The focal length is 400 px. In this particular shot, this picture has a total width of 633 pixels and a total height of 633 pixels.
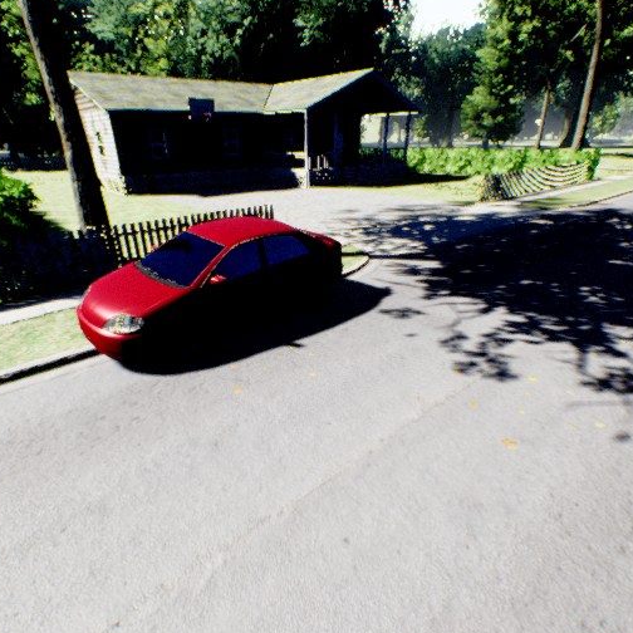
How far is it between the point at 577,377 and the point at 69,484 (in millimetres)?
6454

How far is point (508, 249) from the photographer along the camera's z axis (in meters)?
12.2

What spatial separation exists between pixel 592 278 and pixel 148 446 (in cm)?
1015

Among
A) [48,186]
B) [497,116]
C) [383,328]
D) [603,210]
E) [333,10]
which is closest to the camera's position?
[383,328]

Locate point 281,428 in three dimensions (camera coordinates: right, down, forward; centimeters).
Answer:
(-41, 134, 464)

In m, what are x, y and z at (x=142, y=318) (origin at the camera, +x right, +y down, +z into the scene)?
(-2.45, 0.04, 5.56)

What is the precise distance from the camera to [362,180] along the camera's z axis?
2885 centimetres

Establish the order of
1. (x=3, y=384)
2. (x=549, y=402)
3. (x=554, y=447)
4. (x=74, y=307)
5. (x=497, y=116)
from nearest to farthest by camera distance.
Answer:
(x=554, y=447) → (x=549, y=402) → (x=3, y=384) → (x=74, y=307) → (x=497, y=116)

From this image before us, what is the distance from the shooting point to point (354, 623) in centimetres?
270

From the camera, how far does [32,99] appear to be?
4865cm

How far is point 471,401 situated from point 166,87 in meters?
29.4

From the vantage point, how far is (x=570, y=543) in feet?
10.9

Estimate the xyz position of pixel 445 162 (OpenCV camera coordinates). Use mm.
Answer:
(10728, -12755, 35169)

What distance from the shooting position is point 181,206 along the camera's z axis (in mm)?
20463

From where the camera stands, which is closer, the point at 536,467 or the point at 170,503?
the point at 170,503

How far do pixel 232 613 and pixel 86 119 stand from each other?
30541 millimetres

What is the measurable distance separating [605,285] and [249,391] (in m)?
8.45

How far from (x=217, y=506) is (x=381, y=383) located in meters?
2.78

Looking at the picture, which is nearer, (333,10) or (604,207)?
(604,207)

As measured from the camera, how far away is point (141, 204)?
21391mm

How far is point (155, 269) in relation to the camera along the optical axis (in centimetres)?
655

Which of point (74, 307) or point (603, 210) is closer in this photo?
point (74, 307)

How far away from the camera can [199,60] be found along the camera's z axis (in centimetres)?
5042
